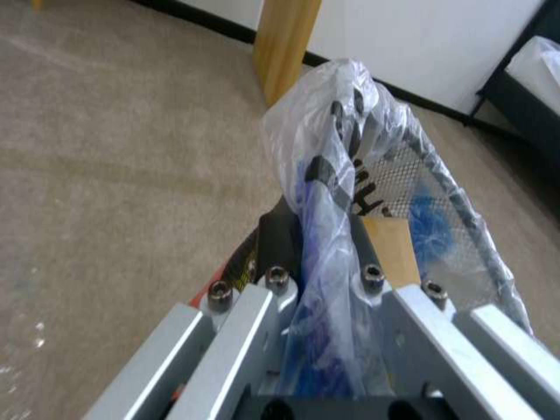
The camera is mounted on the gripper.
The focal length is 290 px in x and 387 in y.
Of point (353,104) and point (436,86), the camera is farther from point (436,86).
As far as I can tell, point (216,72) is 1040mm from the camera.
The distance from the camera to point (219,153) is 797mm.
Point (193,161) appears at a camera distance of 740mm.
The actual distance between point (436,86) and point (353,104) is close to 1960mm.
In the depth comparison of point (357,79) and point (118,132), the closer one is point (357,79).
